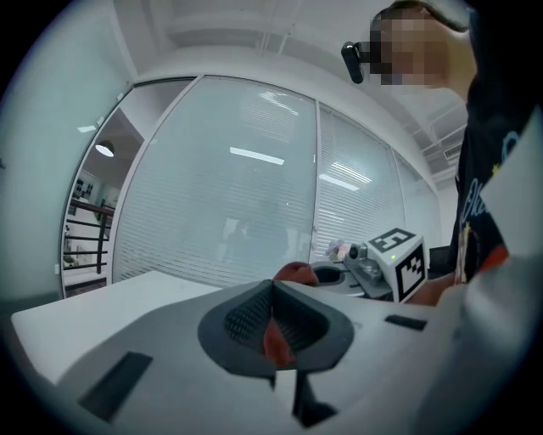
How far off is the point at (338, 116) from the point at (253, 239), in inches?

Approximately 51.2 inches

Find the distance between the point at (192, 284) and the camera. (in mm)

Approximately 475 millimeters

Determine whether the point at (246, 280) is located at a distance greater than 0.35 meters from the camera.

Yes

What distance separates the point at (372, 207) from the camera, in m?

Approximately 0.806 meters

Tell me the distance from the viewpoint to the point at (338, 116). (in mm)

Approximately 930 millimeters

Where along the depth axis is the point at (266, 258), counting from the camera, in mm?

Approximately 610 millimeters

